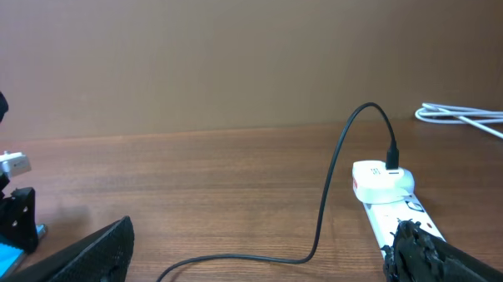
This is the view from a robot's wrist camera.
Checking alignment with the white adapter at (384, 186): does the arm go left or right?

right

